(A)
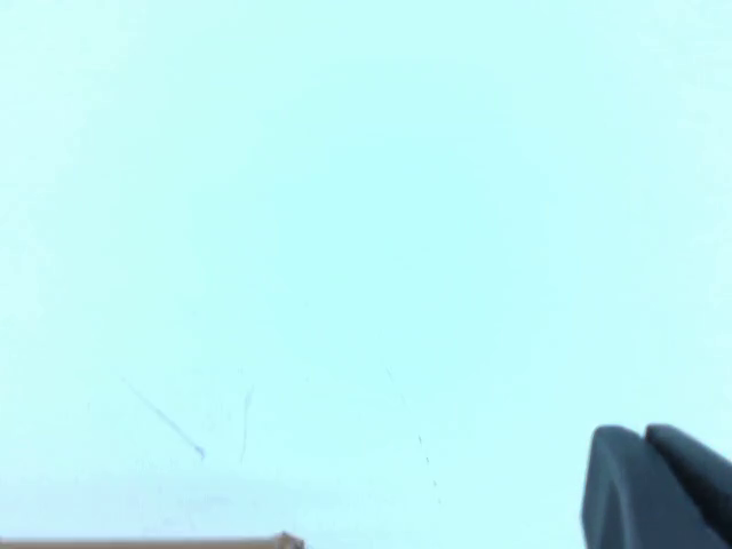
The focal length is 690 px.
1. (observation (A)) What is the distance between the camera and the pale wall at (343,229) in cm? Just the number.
62.1
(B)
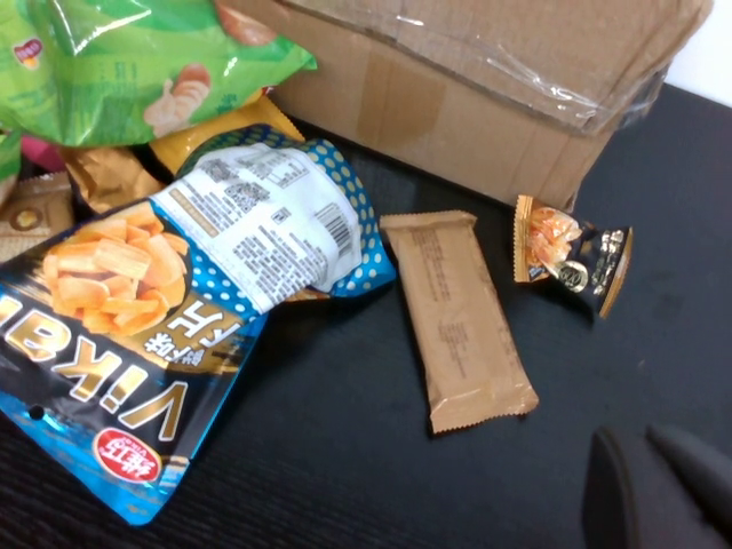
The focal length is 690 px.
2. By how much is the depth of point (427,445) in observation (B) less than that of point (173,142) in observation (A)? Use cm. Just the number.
22.7
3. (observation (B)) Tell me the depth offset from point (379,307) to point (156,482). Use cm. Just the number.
-7.5
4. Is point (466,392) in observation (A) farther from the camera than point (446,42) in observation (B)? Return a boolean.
true
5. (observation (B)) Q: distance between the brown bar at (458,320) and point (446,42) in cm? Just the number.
15.7
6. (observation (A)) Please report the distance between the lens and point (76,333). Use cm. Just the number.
62.5
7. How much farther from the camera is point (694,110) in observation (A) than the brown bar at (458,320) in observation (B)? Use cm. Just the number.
20.4
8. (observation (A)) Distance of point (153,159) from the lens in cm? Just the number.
61.3
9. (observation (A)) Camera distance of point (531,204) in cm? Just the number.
61.9
